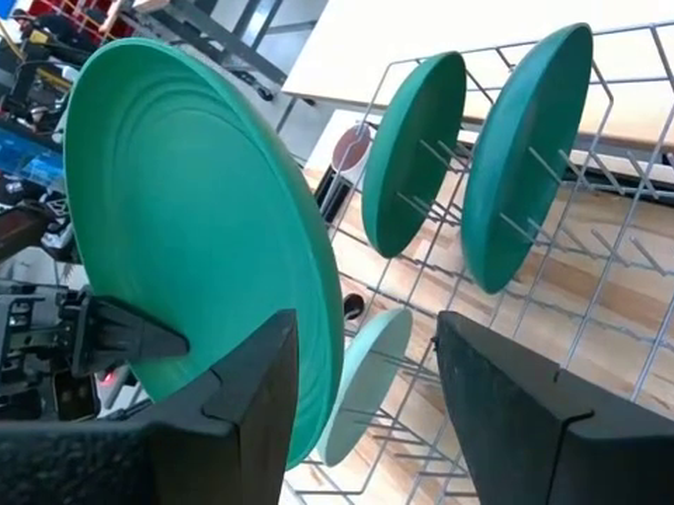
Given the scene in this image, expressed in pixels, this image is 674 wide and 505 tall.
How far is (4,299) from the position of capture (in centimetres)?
28.4

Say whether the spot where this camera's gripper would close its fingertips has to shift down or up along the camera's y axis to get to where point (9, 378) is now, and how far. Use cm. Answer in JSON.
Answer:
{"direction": "down", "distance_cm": 6.0}

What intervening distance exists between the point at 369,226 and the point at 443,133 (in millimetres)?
201

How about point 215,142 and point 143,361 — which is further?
point 143,361

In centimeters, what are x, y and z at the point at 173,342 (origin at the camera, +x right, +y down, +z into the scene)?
(-12.0, 6.7, 33.0)

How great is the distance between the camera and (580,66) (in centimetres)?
45.0

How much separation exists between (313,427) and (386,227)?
367 mm

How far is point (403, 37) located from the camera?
0.960 metres

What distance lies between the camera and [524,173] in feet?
1.581

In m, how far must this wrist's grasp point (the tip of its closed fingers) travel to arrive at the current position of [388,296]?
0.581

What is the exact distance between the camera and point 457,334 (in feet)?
0.299

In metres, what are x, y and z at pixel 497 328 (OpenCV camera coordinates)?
(0.201, 0.096, 0.572)

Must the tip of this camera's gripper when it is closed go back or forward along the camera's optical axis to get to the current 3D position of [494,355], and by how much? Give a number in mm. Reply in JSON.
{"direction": "back", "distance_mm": 29}

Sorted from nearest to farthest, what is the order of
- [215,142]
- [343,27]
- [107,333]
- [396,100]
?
1. [215,142]
2. [107,333]
3. [396,100]
4. [343,27]

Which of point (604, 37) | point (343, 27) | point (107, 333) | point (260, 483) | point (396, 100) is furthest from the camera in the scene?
point (343, 27)

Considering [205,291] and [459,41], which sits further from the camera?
[459,41]

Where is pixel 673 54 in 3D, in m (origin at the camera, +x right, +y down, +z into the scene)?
(0.395, -0.234, 0.540)

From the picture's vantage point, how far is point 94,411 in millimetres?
367

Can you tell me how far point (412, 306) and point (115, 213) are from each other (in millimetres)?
443

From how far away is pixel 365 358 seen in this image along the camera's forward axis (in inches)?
18.03

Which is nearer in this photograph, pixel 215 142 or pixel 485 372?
pixel 485 372

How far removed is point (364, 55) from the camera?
104.3 cm

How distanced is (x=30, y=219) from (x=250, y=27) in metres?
2.859

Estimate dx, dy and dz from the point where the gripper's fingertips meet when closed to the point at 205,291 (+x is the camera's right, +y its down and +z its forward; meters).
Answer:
(-0.095, 0.006, 0.191)

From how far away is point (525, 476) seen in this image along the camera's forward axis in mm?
68

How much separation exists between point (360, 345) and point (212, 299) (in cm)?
20.3

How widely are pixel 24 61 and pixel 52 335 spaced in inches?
43.20
